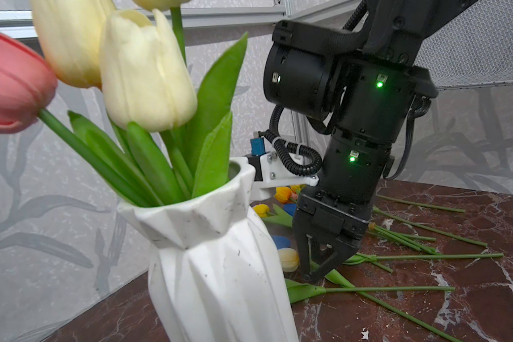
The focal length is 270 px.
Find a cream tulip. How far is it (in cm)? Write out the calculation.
Location: (149, 94)
Opposite edges: (102, 81), (183, 59)
Size in pixels = √((183 − 102)² + (81 − 59)²) = 84 px
True size ≈ 3.1 cm
Depth = focal length × true size / size in pixels = 270 × 3.1 / 84 = 10.0 cm
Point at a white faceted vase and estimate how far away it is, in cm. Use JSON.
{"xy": [216, 282], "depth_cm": 13.6}
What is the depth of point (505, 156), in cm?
54.5
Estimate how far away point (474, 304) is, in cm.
33.1
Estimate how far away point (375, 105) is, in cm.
21.6
